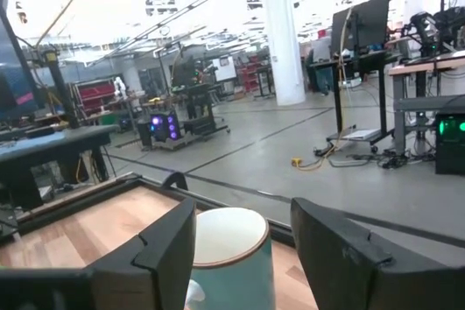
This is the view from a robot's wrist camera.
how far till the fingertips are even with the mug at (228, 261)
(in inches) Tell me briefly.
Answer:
3.1 inches more.
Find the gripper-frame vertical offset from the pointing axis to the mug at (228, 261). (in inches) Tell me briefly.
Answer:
Target offset 3.7 inches down.
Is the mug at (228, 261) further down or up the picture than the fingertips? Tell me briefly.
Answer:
In the picture, the mug at (228, 261) appears further down.
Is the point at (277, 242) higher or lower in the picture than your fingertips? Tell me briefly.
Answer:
The point at (277, 242) is lower in the picture.
